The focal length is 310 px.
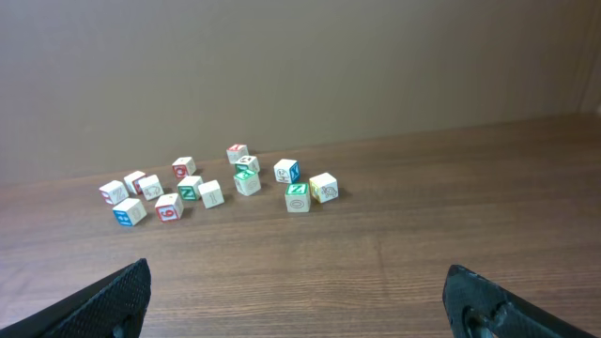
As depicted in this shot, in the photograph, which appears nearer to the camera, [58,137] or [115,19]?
[115,19]

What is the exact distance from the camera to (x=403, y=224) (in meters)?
0.381

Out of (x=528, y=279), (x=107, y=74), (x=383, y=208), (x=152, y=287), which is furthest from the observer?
(x=107, y=74)

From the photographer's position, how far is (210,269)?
359 mm

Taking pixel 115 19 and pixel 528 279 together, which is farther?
pixel 115 19

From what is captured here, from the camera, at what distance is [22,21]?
1.730 ft

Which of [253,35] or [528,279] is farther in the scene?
[253,35]

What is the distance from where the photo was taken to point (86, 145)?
64.1 cm

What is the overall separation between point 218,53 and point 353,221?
1.256 ft

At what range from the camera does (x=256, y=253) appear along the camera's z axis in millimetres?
374

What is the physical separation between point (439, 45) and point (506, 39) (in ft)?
0.381

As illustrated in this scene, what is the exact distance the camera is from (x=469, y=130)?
59.4cm

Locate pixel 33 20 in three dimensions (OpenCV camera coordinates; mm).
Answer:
(-460, -258, 526)

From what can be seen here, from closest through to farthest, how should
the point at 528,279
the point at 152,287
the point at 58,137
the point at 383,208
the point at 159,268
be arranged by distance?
1. the point at 528,279
2. the point at 152,287
3. the point at 159,268
4. the point at 383,208
5. the point at 58,137

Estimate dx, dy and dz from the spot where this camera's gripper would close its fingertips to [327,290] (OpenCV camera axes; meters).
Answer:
(0.031, 0.089, 0.214)

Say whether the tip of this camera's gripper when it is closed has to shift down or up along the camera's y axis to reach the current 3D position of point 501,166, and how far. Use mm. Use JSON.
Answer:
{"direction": "up", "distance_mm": 37}

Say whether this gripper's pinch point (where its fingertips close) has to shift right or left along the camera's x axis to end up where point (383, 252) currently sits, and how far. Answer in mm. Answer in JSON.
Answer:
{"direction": "right", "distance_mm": 98}

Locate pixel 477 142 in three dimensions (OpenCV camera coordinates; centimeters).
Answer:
(32.5, -4.7, 54.6)

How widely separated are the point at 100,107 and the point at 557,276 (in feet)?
2.445

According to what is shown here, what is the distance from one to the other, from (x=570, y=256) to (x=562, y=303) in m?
0.068

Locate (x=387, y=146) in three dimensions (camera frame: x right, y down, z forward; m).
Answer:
(0.171, -0.041, 0.579)

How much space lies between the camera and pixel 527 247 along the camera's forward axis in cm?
32.0

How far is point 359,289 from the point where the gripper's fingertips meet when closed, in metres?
0.235

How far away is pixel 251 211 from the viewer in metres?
0.455

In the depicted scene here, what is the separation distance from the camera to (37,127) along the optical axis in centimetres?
62.2

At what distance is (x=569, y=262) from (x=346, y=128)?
40.1 cm

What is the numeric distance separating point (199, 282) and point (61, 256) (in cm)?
23.3
